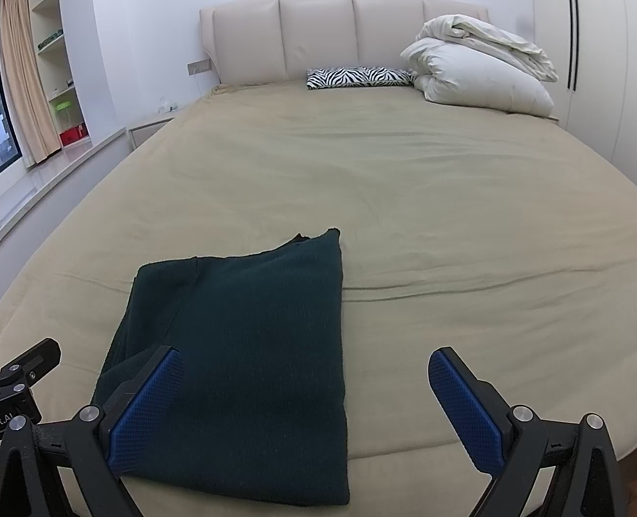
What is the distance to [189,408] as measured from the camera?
0.730 ft

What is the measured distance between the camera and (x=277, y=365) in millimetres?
255

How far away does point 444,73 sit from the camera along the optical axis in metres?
1.100

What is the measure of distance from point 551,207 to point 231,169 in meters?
0.709

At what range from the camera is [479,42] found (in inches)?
40.28

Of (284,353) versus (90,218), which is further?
(90,218)

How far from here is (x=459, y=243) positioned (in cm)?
39.7

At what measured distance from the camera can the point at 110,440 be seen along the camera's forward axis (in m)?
0.057

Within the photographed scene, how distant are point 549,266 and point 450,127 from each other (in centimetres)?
67.7

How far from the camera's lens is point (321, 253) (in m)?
0.376

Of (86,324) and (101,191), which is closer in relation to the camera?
(86,324)

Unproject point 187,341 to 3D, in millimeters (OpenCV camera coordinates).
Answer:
(-134, 85, 280)

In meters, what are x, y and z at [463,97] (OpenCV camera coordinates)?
(0.669, -0.744, 1.129)

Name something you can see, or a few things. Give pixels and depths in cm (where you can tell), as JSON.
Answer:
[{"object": "bundled white duvet", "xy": [478, 67]}, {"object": "zebra-print pillow", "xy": [357, 77]}, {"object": "garment", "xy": [245, 354], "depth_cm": 26.6}, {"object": "headboard", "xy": [323, 38]}]

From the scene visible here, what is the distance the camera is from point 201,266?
37.6 centimetres

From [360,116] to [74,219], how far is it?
0.935 m

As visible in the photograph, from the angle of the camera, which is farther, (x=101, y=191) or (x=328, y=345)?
(x=101, y=191)

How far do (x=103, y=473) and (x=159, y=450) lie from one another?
7.78 inches
